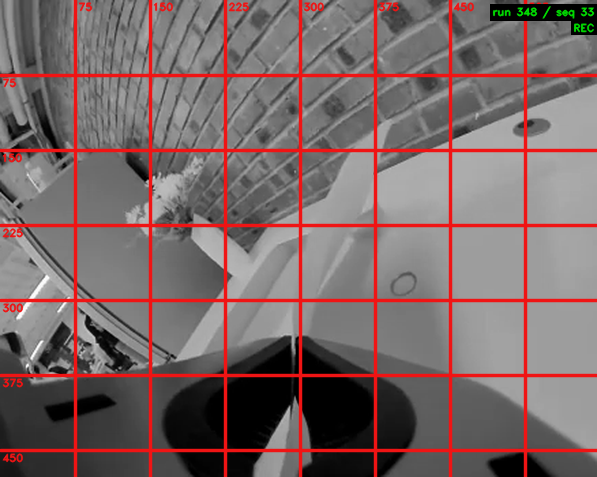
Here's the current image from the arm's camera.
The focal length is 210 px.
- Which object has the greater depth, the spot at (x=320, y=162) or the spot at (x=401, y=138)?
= spot at (x=320, y=162)
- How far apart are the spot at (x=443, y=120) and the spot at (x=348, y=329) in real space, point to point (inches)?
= 15.5
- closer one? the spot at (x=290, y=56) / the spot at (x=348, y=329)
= spot at (x=348, y=329)
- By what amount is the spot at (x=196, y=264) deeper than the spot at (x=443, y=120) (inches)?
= 22.5
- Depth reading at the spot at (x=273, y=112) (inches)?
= 17.1
